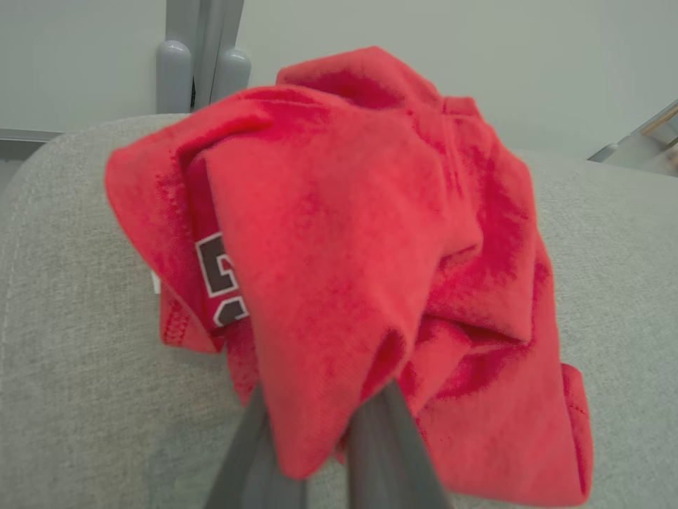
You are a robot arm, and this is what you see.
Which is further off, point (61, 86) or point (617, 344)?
point (61, 86)
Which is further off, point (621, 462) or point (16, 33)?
point (16, 33)
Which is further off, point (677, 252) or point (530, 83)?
point (530, 83)
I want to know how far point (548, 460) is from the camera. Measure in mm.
117 mm
